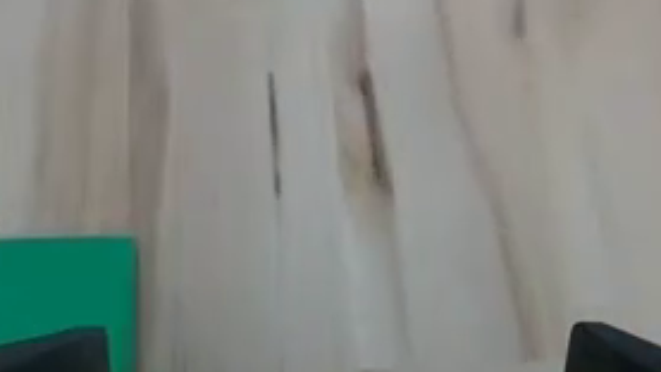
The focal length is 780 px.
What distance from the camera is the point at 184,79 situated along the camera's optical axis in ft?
0.51

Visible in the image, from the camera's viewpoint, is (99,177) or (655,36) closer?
(99,177)

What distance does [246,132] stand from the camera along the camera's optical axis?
0.15 meters

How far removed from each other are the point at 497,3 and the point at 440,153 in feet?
0.12

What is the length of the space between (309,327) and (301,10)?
0.215 ft

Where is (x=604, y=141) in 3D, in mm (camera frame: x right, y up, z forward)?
(54, 9, 160)

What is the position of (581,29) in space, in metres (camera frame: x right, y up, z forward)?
(0.052, 0.032, 0.167)

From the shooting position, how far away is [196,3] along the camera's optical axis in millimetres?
161

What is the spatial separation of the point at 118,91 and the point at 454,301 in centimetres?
7.8

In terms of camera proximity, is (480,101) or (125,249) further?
(480,101)

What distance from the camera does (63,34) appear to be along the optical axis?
15.5 centimetres

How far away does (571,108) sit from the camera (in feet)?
0.53

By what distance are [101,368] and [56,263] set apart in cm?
4.1

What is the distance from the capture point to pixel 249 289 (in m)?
0.14

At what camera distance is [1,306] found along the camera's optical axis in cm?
13.1

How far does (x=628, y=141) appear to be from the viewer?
16.1 cm

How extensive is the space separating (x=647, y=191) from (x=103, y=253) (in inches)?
4.17

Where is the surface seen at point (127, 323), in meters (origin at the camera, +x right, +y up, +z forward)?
(-0.036, -0.024, 0.133)

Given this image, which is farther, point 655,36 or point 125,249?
point 655,36

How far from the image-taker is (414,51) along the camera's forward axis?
0.16m

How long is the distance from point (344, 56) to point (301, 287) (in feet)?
0.16
